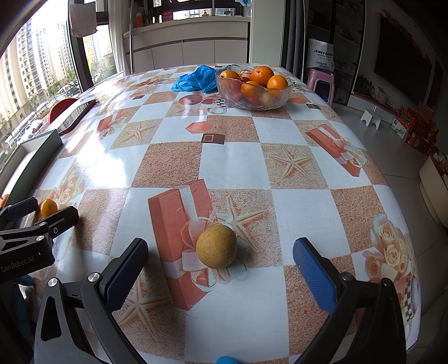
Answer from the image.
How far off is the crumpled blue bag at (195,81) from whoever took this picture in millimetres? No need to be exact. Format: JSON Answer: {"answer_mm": 286}
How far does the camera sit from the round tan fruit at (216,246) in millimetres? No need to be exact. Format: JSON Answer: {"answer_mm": 93}
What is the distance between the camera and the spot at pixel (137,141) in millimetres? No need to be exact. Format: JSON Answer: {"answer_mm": 193}
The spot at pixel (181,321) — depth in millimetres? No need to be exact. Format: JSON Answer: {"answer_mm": 82}
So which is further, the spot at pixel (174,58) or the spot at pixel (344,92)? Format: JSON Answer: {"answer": "spot at pixel (344,92)"}
